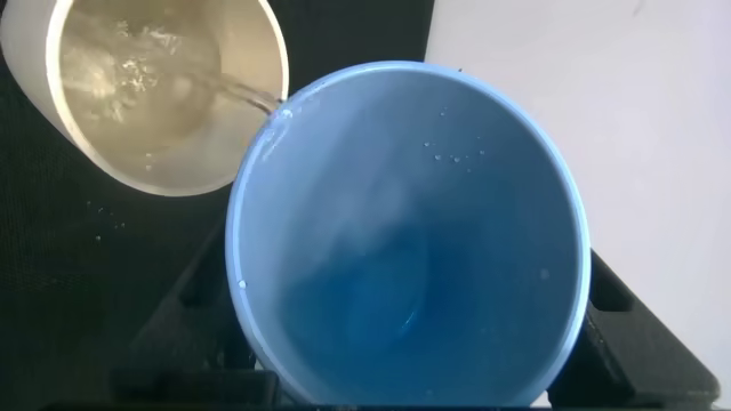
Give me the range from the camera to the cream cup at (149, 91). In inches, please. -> 7 in
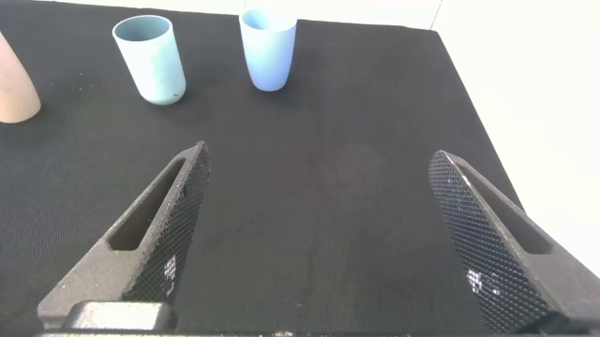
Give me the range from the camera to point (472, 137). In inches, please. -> 17 in
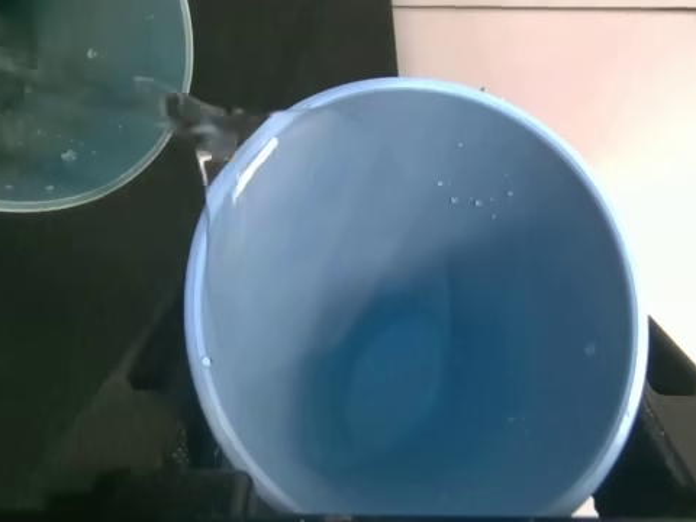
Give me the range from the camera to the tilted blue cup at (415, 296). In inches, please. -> 5 in
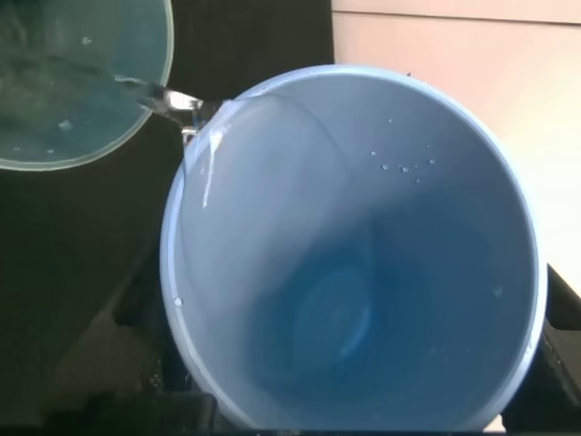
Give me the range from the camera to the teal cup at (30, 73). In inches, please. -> 6 in
